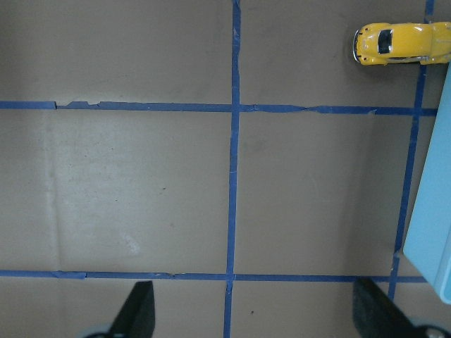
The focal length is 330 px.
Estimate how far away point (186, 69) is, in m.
0.413
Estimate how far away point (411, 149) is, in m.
0.435
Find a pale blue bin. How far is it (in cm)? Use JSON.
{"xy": [431, 212], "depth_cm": 40.6}
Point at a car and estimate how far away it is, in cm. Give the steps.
Pixel: (398, 44)
Edge pixels: (401, 23), (402, 62)
Size in the image = sqrt((402 - 401)**2 + (62 - 23)**2) = 39 px
Actual size ~ 4.4 cm
Depth = focal length * actual size / size in the image = 330 * 4.4 / 39 = 37.2 cm
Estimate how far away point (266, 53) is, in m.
0.409
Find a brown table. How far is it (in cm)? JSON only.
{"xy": [134, 183], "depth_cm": 44.4}
